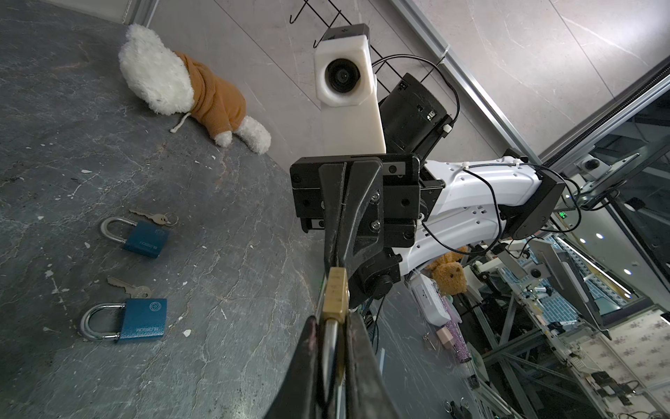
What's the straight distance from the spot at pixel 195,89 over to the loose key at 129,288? About 35.5 cm
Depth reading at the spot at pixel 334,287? About 9.5 cm
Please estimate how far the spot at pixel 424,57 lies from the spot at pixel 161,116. About 59.0 cm
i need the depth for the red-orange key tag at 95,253 Not in view
